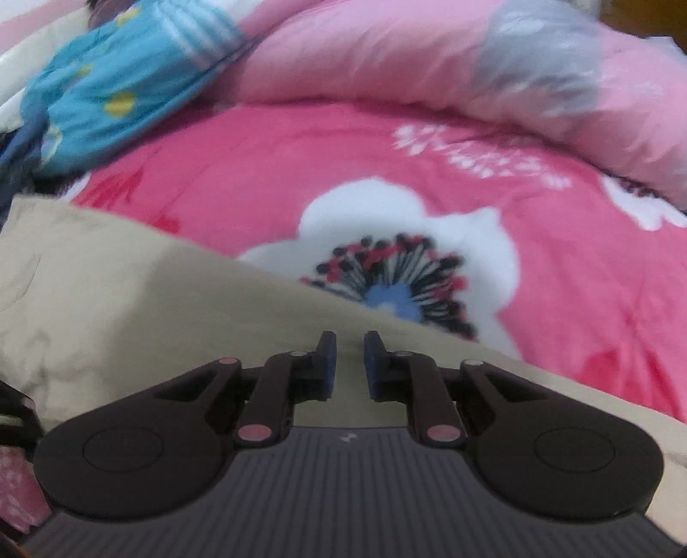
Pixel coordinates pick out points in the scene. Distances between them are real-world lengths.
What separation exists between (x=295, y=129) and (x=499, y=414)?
349mm

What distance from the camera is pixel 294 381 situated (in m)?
0.086

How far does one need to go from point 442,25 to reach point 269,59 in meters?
0.228

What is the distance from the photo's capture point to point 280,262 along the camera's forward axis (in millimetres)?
211

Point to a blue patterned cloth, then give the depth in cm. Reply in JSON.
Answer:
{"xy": [116, 86], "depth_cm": 32.4}

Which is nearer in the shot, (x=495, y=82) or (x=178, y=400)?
(x=178, y=400)

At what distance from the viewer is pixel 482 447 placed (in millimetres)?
53

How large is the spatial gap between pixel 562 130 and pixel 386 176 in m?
0.201

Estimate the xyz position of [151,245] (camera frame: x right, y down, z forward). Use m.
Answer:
(-0.159, -0.022, 0.224)

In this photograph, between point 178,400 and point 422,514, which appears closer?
point 422,514

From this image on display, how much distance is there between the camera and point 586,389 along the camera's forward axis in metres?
0.129

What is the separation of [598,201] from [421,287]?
224 millimetres

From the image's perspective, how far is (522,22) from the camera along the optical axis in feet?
0.714

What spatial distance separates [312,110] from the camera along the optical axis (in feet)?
1.199

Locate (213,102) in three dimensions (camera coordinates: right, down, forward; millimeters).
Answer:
(-215, -270, 427)

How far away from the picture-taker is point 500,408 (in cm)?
6.3

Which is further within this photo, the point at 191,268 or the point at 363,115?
the point at 363,115

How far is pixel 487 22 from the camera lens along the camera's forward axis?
0.746 feet
